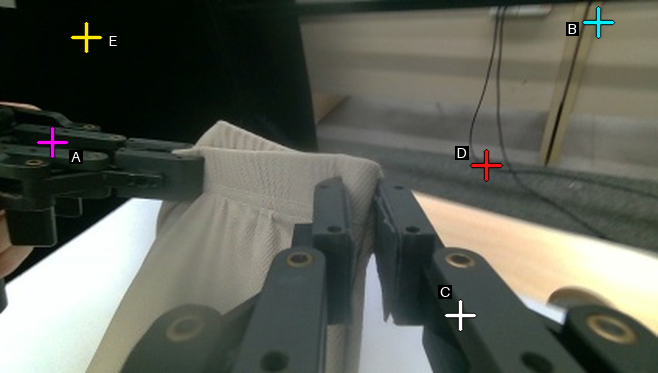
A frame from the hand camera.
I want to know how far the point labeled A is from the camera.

roughly 6.8 inches

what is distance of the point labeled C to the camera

roughly 2.2 inches

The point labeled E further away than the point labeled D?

no

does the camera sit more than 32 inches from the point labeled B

yes

